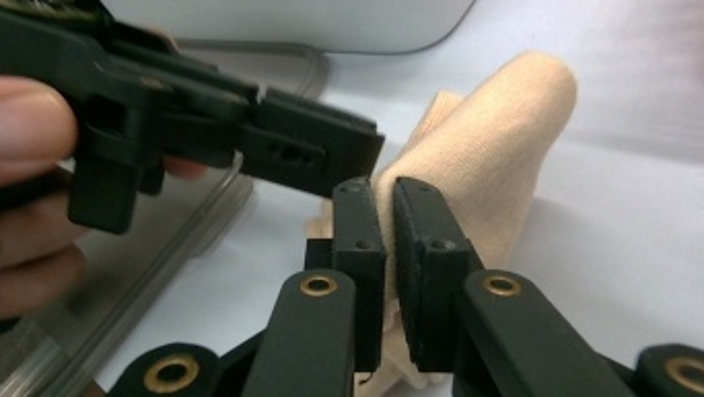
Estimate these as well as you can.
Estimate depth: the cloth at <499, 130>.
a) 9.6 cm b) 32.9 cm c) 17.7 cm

a) 9.6 cm

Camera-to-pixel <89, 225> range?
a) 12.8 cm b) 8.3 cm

a) 12.8 cm

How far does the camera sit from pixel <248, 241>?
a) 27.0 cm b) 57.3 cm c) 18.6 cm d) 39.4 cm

c) 18.6 cm

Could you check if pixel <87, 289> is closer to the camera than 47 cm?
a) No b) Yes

b) Yes

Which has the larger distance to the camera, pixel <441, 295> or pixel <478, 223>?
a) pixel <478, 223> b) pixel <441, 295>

a) pixel <478, 223>

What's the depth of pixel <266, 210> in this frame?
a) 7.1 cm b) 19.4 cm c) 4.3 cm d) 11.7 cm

b) 19.4 cm

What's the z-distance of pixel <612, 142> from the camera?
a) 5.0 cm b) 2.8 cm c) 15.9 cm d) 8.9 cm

c) 15.9 cm

